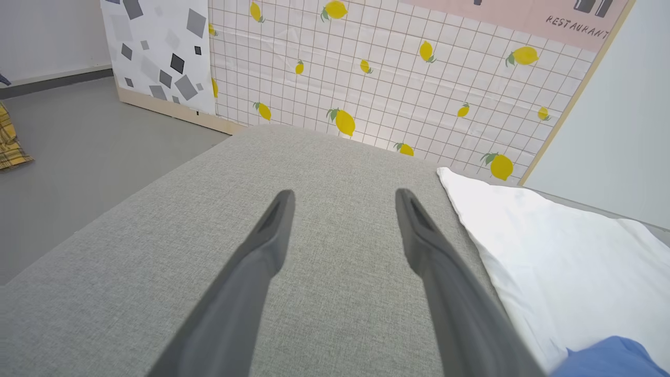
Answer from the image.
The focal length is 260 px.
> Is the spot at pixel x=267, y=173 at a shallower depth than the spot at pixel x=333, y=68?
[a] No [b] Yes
[b] Yes
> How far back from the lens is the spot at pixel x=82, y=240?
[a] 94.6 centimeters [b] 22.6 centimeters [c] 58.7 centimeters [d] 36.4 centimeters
[b] 22.6 centimeters
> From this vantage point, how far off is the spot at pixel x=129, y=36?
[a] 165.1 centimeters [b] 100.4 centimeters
[b] 100.4 centimeters
